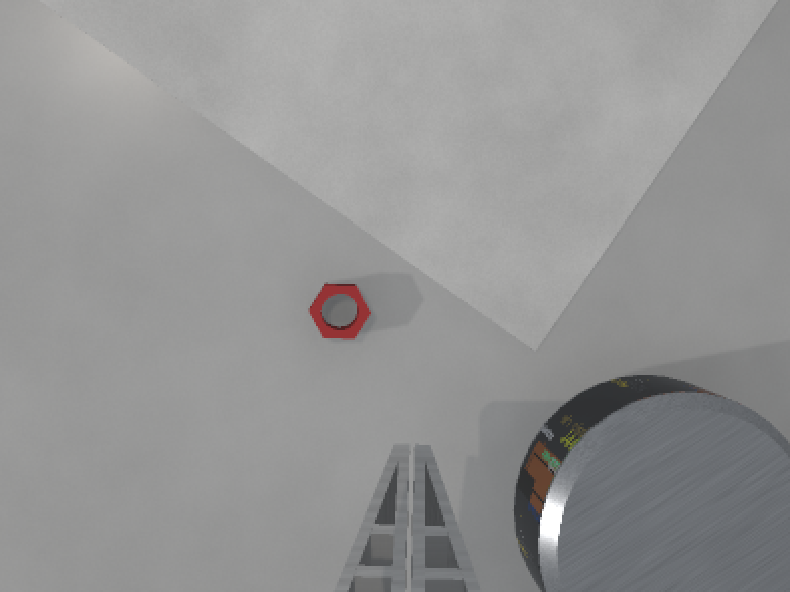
1. Tell me the horizontal and vertical moves to align the end effector with the can.
2.8 inches right; 2.9 inches down
2. fingertips to the nut, forward component along the tool axis only?
about 3.7 inches
3. In the direction the gripper is pointing, how far off is the can?
about 2.4 inches
4. Relative to where the hand is now, is the nut left or right?
left
